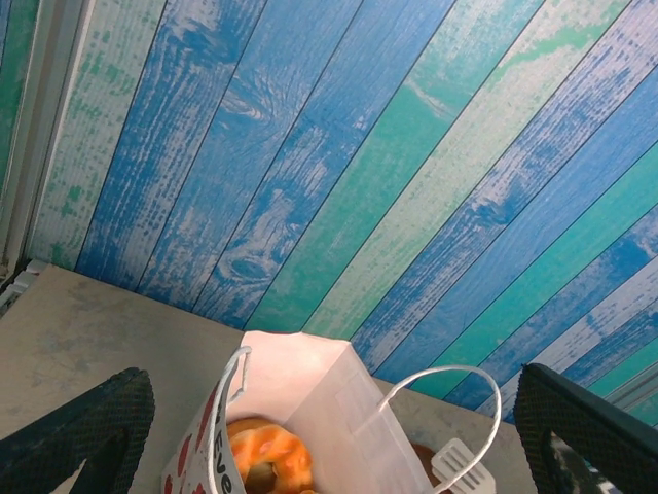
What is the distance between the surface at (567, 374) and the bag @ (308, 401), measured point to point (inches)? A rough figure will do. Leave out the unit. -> 28
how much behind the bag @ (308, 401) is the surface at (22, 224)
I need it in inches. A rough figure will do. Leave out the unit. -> 5
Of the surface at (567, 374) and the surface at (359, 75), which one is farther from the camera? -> surface at (567, 374)
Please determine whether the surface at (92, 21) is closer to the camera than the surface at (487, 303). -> Yes
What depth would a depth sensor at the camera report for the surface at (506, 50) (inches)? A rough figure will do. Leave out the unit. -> 20
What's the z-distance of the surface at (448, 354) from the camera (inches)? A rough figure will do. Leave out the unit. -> 32
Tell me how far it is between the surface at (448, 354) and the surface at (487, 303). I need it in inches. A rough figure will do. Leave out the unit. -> 6
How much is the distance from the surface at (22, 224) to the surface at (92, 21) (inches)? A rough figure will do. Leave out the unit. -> 11
